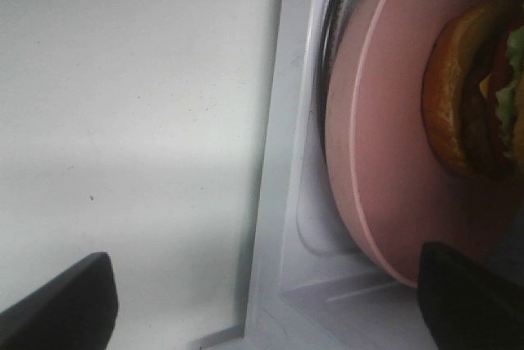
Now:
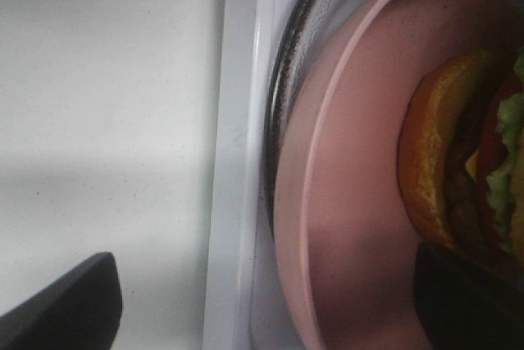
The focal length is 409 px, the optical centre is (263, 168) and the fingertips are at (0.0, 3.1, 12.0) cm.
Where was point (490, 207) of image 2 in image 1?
[498, 118]
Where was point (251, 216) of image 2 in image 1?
[303, 123]
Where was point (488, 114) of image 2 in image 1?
[499, 45]
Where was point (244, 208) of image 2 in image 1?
[298, 115]
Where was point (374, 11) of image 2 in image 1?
out of view
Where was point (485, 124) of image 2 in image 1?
[496, 52]
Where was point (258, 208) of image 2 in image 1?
[309, 118]
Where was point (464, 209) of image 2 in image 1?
[476, 124]
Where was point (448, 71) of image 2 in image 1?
[468, 14]
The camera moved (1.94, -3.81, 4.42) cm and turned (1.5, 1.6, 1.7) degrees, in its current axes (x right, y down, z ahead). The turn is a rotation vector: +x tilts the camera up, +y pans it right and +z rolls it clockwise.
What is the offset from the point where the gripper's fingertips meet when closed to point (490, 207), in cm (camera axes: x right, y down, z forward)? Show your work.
Same point in image 1: (498, 118)
Lens distortion: small
Corrected for the turn = (498, 118) rotated by (-1.5, -1.6, -1.7) degrees = (481, 123)
Parallax in y = 123 - 207 = -84 px
Pixels from centre = 123 - 168 = -45 px
Depth = (focal length · move down - pixels from centre · move ahead) / parallax = (409 · (-3.81) - (-45) · 4.42) / (-84) = (-1558.29 - (-198.9)) / (-84) = -1359.39 / (-84) = 16.2 cm
Right of the camera = (x - centre x) · depth / focal length = (490 - 263) · 16.2 / 409 = 9.0 cm
Down from the camera = (y - centre y) · depth / focal length = (207 - 168) · 16.2 / 409 = 1.5 cm
From the fingertips = (right, down, depth) - fingertips = (9.0, 1.5, 16.2) - (0.0, 3.1, 12.0) = (9.0, -1.6, 4.2) cm
Between the fingers? no
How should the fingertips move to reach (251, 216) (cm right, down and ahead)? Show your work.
Same point in image 1: (303, 123)
Lens distortion: small
Corrected for the turn = (303, 123) rotated by (-1.5, -1.6, -1.7) degrees = (290, 133)
Parallax in y = 133 - 216 = -83 px
Pixels from centre = 133 - 168 = -35 px
Depth = (focal length · move down - pixels from centre · move ahead) / parallax = (409 · (-3.81) - (-35) · 4.42) / (-83) = (-1558.29 - (-154.7)) / (-83) = -1403.59 / (-83) = 16.9 cm
Right of the camera = (x - centre x) · depth / focal length = (251 - 263) · 16.9 / 409 = -0.5 cm
Down from the camera = (y - centre y) · depth / focal length = (216 - 168) · 16.9 / 409 = 2.0 cm
From the fingertips = (right, down, depth) - fingertips = (-0.5, 2.0, 16.9) - (0.0, 3.1, 12.0) = (-0.5, -1.1, 4.9) cm
Between the fingers? no
